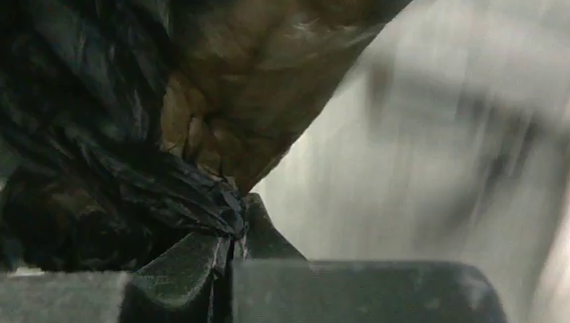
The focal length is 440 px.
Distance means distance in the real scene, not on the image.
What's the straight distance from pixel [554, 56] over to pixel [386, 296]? Best guess: 0.564 meters.
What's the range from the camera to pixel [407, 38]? Looks like 0.510 meters.
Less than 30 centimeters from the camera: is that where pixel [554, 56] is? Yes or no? no
